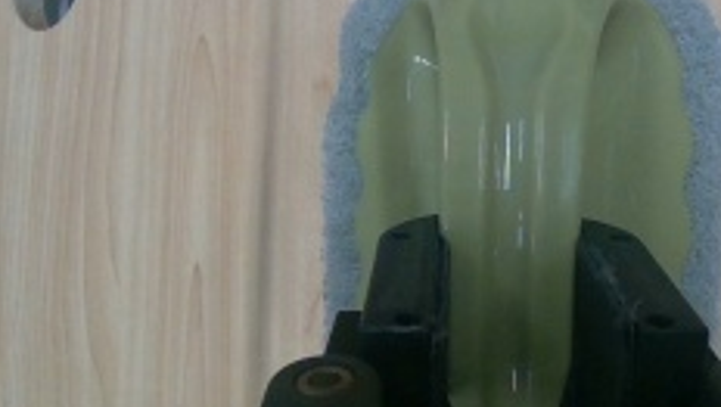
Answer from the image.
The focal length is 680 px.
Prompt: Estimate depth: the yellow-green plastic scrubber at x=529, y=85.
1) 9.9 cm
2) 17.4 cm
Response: 1)

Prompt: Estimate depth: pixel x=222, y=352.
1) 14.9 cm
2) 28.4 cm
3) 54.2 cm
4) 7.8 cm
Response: 2)

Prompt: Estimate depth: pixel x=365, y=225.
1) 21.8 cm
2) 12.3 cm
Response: 2)

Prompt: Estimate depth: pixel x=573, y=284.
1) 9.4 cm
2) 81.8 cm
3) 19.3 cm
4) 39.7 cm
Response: 1)

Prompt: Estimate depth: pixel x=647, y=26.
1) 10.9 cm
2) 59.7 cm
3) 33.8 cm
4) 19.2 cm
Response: 1)

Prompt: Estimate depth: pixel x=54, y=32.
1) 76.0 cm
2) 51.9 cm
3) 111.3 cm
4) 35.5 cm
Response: 4)

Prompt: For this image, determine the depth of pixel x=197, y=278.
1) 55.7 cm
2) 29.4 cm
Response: 2)

